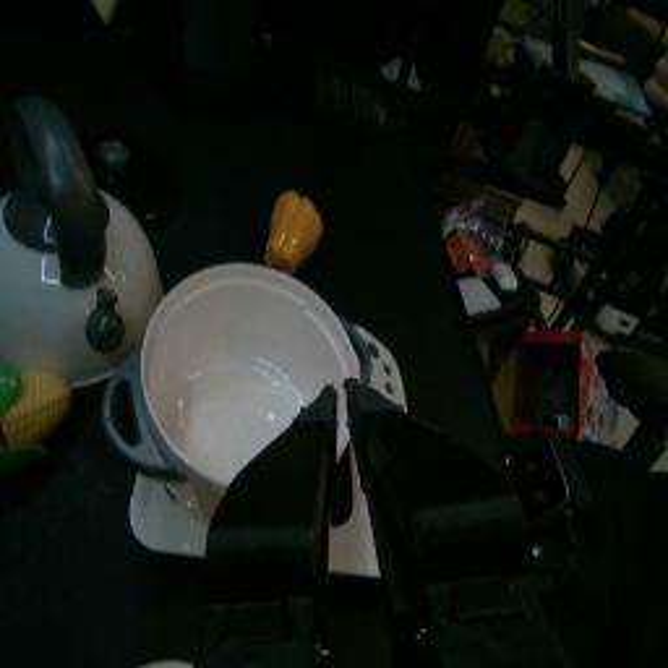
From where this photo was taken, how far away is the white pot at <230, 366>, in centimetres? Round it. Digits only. 27
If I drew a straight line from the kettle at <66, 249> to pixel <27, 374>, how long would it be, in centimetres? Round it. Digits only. 6
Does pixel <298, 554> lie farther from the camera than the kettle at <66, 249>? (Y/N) N
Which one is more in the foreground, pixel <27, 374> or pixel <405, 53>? pixel <27, 374>
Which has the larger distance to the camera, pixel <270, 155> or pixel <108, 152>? pixel <270, 155>
